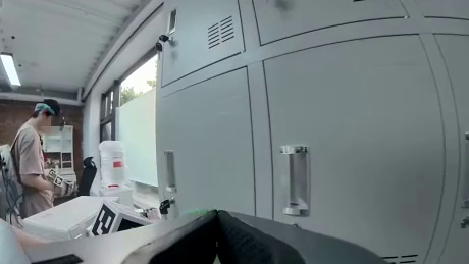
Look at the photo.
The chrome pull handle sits 21.9 centimetres from the camera.
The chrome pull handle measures 3.9 centimetres across.
